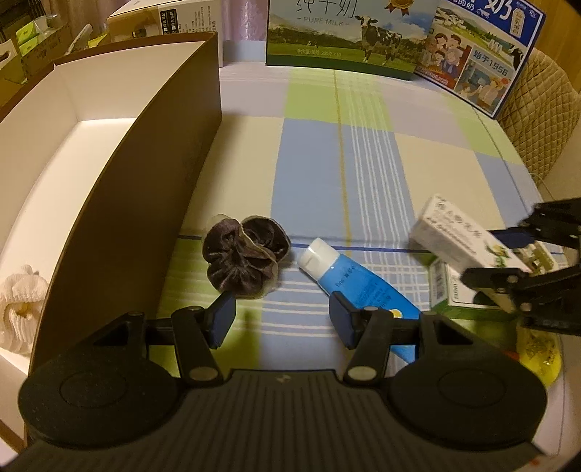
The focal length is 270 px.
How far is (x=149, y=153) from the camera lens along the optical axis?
0.141 metres

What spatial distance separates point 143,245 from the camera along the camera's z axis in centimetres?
15.3

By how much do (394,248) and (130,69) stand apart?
1.090 ft

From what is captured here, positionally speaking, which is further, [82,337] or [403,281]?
[403,281]

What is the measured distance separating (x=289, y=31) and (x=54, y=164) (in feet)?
1.235

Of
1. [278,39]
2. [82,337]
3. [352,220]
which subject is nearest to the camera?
[82,337]

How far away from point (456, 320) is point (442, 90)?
432 millimetres

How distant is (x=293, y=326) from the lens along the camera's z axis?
185 millimetres

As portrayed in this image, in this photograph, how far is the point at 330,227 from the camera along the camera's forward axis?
23.0 cm

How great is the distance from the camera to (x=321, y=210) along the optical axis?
239 millimetres

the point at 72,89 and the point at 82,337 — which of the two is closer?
the point at 82,337

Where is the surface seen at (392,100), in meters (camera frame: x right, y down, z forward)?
(0.164, -0.197, 0.350)

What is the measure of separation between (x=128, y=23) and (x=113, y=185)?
341mm

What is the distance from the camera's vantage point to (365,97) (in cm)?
34.5

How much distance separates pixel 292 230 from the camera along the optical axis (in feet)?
0.743

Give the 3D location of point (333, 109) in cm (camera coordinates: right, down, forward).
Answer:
(6.4, -15.6, 32.0)

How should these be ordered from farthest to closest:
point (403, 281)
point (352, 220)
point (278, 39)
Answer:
point (278, 39)
point (352, 220)
point (403, 281)

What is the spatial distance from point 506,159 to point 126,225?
0.501 meters

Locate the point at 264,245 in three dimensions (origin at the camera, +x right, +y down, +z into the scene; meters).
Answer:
(-0.013, 0.010, 0.180)

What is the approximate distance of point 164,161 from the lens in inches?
6.49

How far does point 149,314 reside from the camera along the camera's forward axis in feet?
0.548

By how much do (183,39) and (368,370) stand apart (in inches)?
11.48
